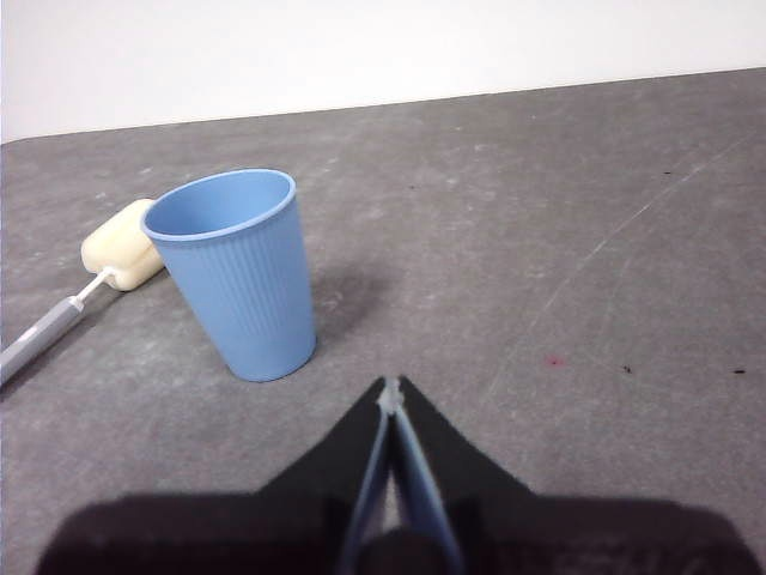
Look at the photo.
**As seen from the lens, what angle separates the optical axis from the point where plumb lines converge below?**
Roughly 56 deg.

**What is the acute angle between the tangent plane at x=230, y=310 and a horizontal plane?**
Roughly 82 deg.

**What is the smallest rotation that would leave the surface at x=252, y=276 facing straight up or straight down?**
Roughly 82 deg.

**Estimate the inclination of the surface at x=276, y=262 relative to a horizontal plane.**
Roughly 82 deg.

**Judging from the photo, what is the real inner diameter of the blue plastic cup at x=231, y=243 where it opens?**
Roughly 7.6 cm.

